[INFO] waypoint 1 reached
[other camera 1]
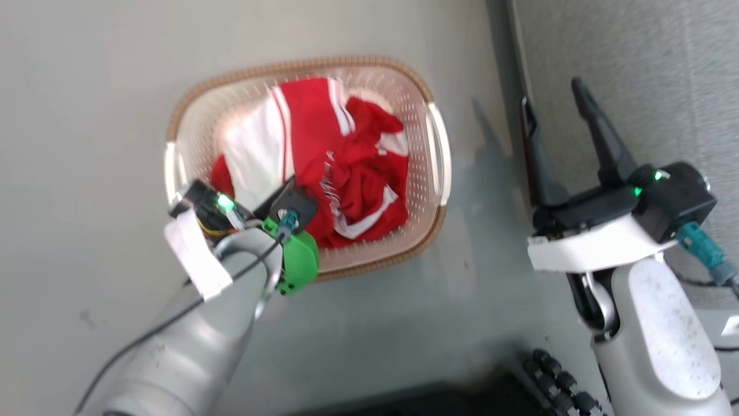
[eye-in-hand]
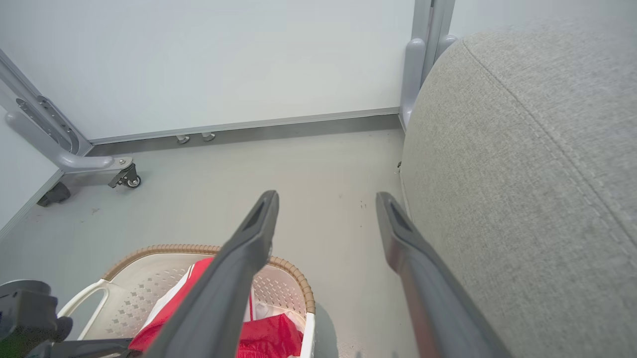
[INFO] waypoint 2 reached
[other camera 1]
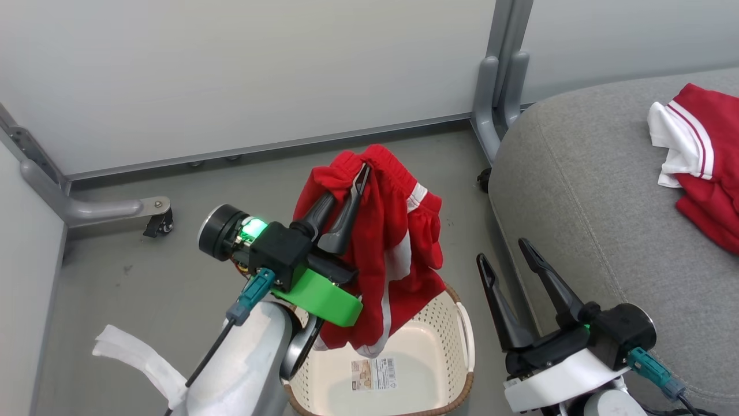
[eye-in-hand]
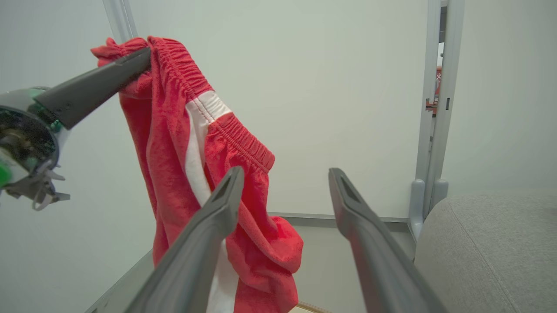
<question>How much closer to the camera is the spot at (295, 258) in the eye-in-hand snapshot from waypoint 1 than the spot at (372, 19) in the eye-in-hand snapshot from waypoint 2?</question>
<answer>126 mm</answer>
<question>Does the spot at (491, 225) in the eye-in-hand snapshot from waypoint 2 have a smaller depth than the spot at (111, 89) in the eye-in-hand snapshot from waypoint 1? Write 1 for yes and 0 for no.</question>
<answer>1</answer>
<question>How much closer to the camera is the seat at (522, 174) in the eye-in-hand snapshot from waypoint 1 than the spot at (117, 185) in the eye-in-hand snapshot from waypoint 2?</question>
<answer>521 mm</answer>
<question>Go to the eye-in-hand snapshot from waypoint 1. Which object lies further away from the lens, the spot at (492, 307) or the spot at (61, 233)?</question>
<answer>the spot at (61, 233)</answer>
